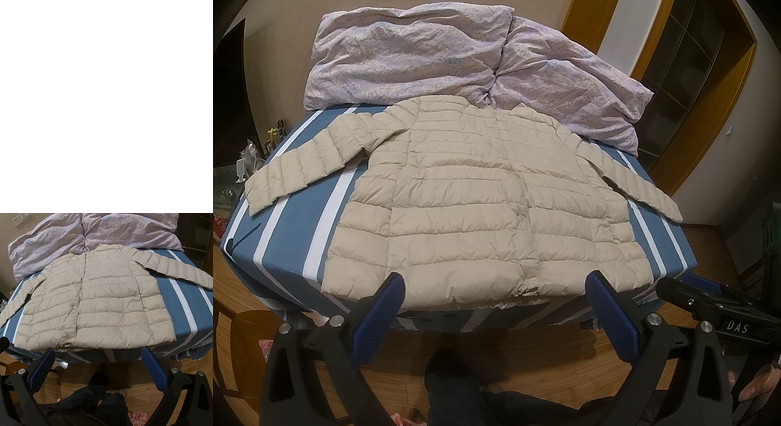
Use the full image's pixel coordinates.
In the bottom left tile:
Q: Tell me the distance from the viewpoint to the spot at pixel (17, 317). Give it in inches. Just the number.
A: 15.6
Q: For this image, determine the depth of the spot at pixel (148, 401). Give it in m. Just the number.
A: 0.675
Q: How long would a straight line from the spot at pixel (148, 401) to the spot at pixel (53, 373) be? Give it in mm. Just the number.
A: 965
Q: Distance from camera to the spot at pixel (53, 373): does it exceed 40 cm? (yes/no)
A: Yes
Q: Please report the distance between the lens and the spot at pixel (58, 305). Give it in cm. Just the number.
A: 31.4
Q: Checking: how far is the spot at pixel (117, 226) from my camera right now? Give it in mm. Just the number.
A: 405
